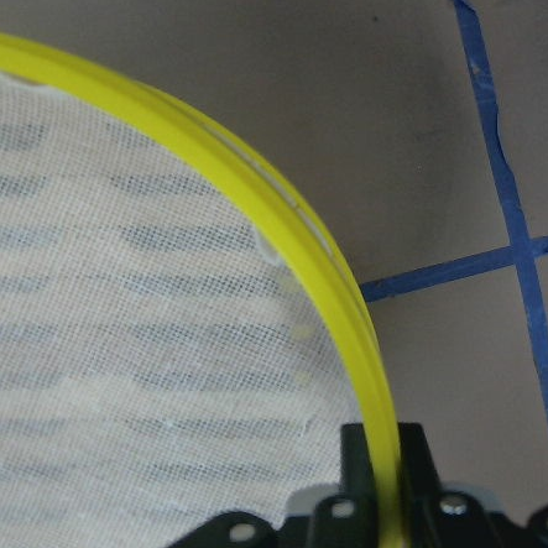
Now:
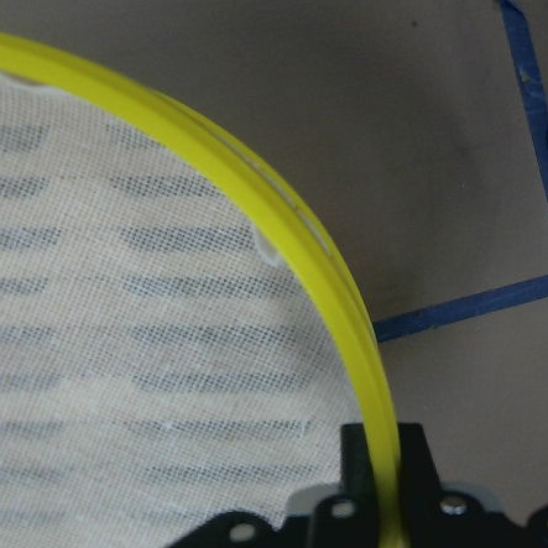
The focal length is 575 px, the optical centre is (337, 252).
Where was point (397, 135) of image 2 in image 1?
[360, 121]
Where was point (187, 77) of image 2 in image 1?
[168, 64]
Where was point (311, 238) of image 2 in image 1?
moved
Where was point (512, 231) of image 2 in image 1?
[463, 210]
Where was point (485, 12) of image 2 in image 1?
[440, 10]
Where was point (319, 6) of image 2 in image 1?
[289, 2]
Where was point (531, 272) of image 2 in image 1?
[479, 247]
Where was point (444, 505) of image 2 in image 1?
on the gripper
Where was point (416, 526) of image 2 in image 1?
on the gripper
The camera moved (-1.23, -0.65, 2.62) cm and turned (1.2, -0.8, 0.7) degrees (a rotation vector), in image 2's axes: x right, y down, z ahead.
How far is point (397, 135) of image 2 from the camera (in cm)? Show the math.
In image 1: (360, 121)
Lens distortion: small
With the camera's turn undone = (360, 121) rotated by (-1.2, 0.8, -0.7) degrees = (366, 133)
Disparity in x = 366 - 397 = -31 px
Pixels from centre = 366 - 337 = 29 px
Depth = (focal length * move right - pixels from centre * move ahead) / disparity = (575 * (-1.23) - 29 * 2.62) / (-31) = (-707.25 - 75.98) / (-31) = -783.23 / (-31) = 25.3 cm
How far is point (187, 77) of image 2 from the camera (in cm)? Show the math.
In image 1: (168, 64)
Lens distortion: small
With the camera's turn undone = (168, 64) rotated by (-1.2, 0.8, -0.7) degrees = (176, 80)
Disparity in x = 176 - 187 = -11 px
Pixels from centre = 176 - 337 = -161 px
Depth = (focal length * move right - pixels from centre * move ahead) / disparity = (575 * (-1.23) - (-161) * 2.62) / (-11) = (-707.25 - (-421.82)) / (-11) = -285.43 / (-11) = 25.9 cm
